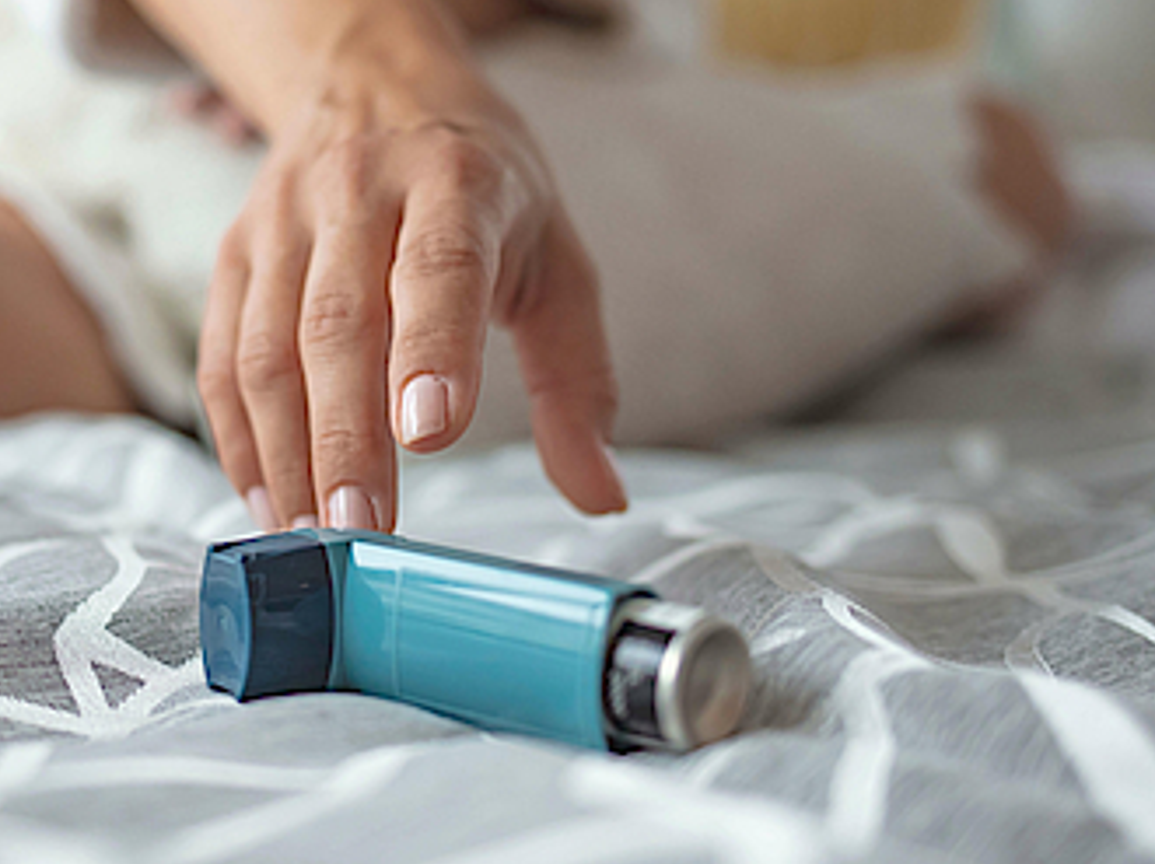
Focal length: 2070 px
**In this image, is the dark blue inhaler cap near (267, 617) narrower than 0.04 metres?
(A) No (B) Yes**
B

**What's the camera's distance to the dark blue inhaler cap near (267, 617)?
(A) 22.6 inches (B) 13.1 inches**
B

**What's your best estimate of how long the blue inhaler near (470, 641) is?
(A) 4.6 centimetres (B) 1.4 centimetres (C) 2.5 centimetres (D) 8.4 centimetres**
D

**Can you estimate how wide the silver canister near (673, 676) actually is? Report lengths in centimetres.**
2.2 centimetres

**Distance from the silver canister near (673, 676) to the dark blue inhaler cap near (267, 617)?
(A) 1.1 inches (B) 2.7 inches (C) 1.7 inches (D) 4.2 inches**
B

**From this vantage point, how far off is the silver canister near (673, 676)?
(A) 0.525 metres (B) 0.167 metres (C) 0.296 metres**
C

